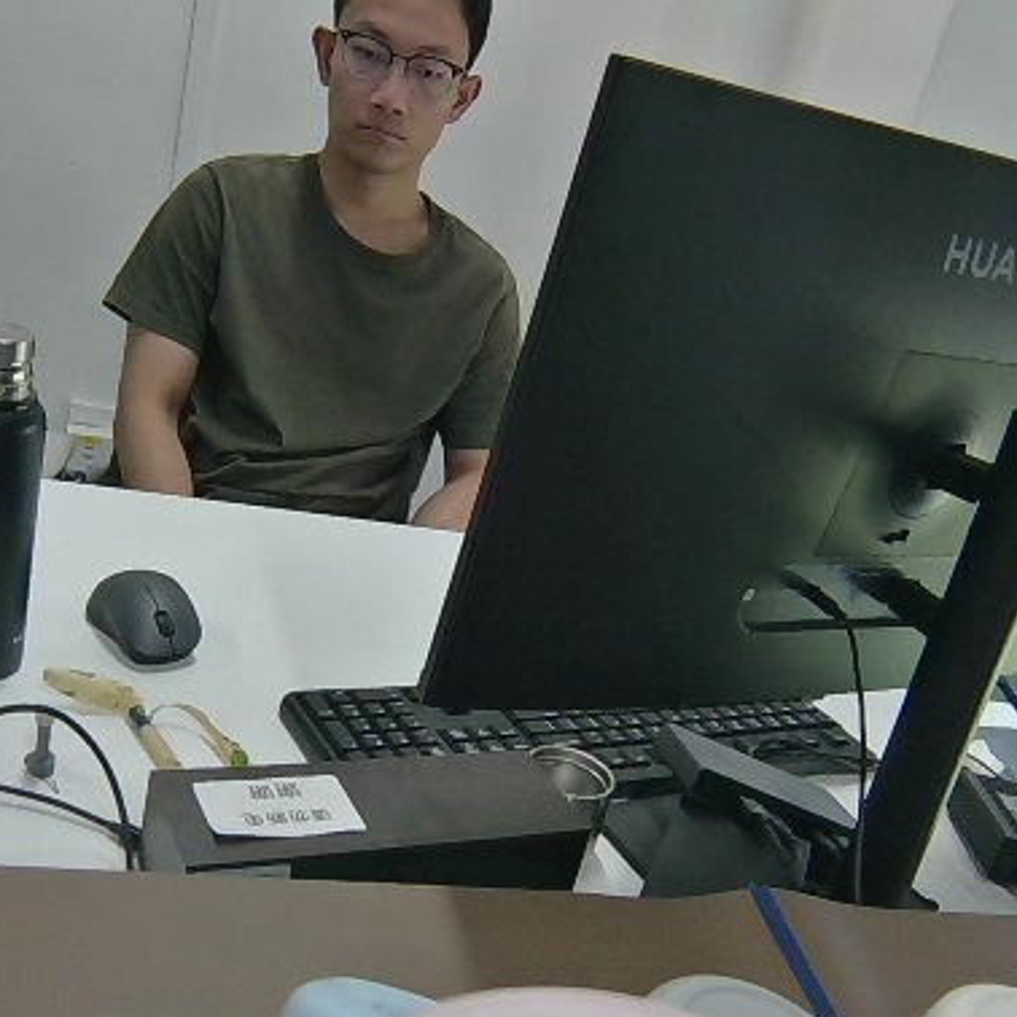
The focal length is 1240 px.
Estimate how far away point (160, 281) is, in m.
1.464
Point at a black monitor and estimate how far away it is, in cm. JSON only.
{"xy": [797, 302], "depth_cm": 58.8}
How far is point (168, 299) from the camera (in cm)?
146.5
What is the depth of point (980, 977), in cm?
57.2
